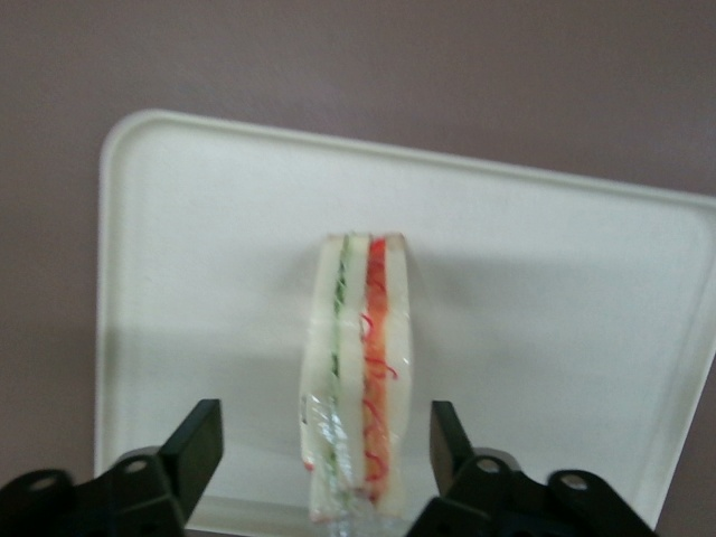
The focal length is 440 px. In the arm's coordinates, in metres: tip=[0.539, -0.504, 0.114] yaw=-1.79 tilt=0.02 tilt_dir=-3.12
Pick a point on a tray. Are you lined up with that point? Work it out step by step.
Tray: at (563, 291)
Where the gripper would land: (333, 373)
Gap right in the picture ~ 0.140 m
Gap up in the picture ~ 0.019 m
Picture right, in the arm's axes = (cos(yaw), sin(yaw)) = (cos(-1.79), sin(-1.79)) = (-0.217, -0.976)
Picture up, in the arm's axes = (-sin(yaw), cos(yaw)) = (0.976, -0.217)
Move = gap right * picture right + gap up * picture up = 0.140 * (-0.217, -0.976) + 0.019 * (0.976, -0.217) = (-0.012, -0.141) m
New position = tip + move = (0.539, -0.504) + (-0.012, -0.141) = (0.527, -0.645) m
Length of the move = sqrt((-0.012)**2 + (-0.141)**2) = 0.142 m
Lined up (within 0.02 m)? 0.142 >= 0.02, so no
